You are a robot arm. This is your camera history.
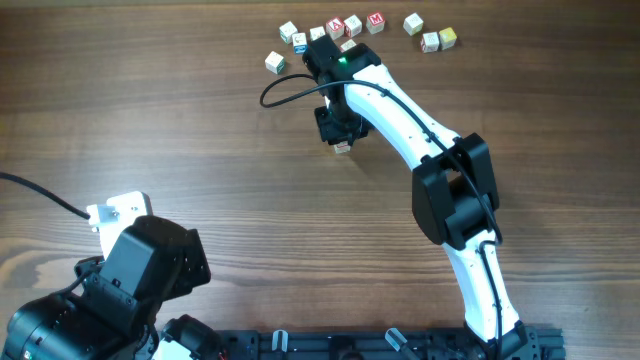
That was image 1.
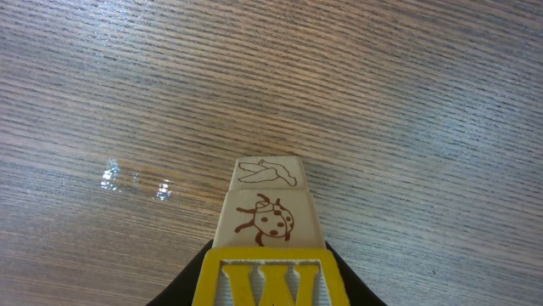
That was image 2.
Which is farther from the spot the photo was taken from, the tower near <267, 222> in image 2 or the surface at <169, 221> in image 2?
the surface at <169, 221> in image 2
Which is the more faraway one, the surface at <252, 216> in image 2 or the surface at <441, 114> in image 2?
the surface at <441, 114> in image 2
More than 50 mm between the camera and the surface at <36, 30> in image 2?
yes
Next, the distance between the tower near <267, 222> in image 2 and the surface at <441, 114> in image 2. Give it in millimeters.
94 mm
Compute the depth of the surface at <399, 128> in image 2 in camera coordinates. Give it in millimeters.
122 mm
